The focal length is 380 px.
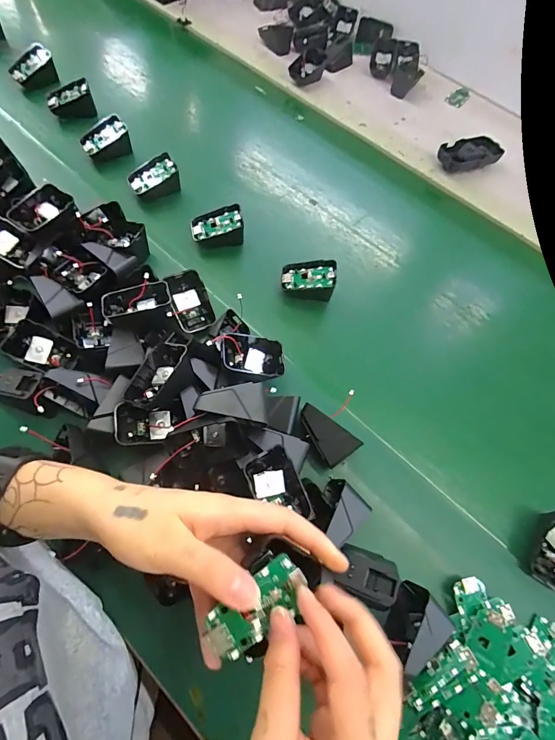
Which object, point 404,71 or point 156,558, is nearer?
point 156,558

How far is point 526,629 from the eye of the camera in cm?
33.6

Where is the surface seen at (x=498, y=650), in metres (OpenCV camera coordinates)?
(0.187, 0.237, 0.318)

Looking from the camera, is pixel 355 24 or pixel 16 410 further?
pixel 355 24

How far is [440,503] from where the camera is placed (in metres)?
0.394

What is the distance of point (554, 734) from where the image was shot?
0.968ft

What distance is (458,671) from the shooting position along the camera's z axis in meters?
0.309

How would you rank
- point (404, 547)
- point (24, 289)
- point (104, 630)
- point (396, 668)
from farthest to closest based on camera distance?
point (24, 289)
point (404, 547)
point (104, 630)
point (396, 668)

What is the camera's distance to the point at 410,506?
395 mm

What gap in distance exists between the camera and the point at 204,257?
0.513m

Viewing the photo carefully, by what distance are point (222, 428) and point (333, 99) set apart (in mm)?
675

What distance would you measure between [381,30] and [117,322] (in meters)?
0.815

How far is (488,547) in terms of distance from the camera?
14.72 inches

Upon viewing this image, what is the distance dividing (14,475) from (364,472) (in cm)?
31.3

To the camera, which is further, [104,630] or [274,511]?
[104,630]

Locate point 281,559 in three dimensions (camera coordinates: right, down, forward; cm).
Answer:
(0.3, 11.3, 22.5)

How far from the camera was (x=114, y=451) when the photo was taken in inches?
14.27

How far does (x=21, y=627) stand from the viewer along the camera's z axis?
21.6 centimetres

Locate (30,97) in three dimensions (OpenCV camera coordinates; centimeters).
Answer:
(-41.1, -45.3, 62.5)

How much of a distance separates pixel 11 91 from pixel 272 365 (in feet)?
2.253

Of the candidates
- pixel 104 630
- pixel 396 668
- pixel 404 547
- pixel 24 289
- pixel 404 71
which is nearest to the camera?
pixel 396 668

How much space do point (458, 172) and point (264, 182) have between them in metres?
0.316

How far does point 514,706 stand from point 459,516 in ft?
0.485
